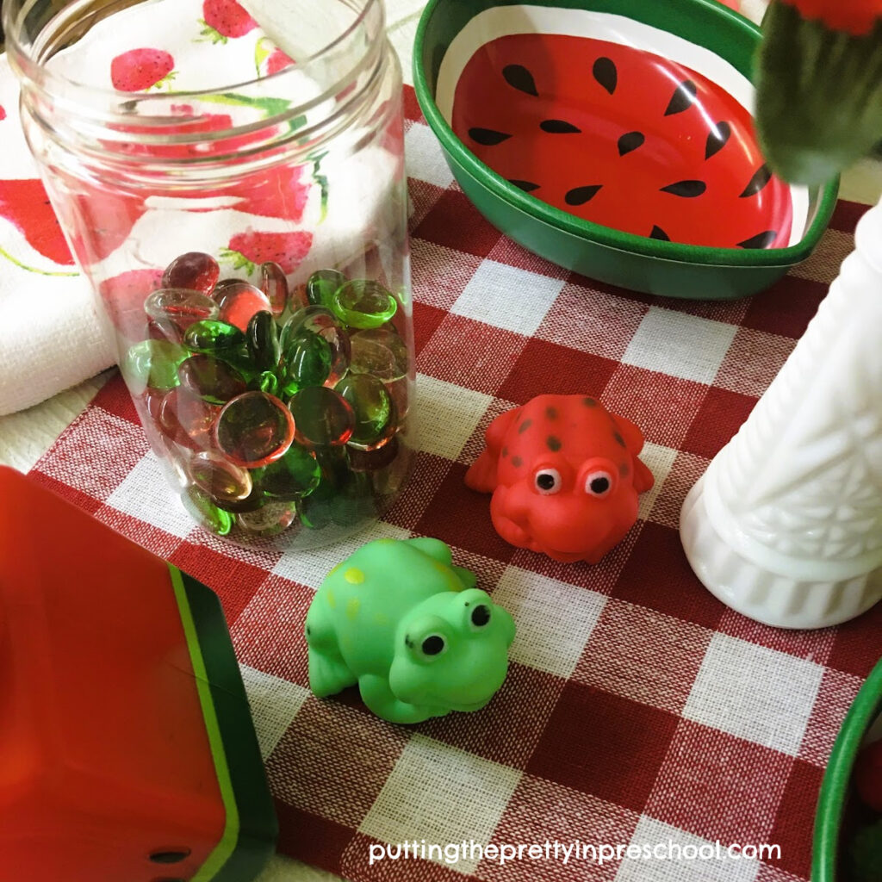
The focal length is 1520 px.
**Please give distance of the green rubber frog seen at x=406, y=632 from the surface at x=267, y=686. Use centimetres.**
5.4 cm

**Estimate how far the surface at x=723, y=666 lies from the red painted frog body seen at x=562, y=476 in the physical scene. Use centimetres.**
6.2 cm

**Let me know the depth of the green rubber frog seen at x=406, y=632. Use centimetres.**
34.0 cm

**Let me know the depth of the surface at x=481, y=668. Use centimetres.**
34.4 cm

**Give me the range from the camera to the red painted frog body. Use centimetres.**
37.2 cm

**What's the camera's distance to the surface at x=267, y=686? Use centimetres.**
37.7 cm

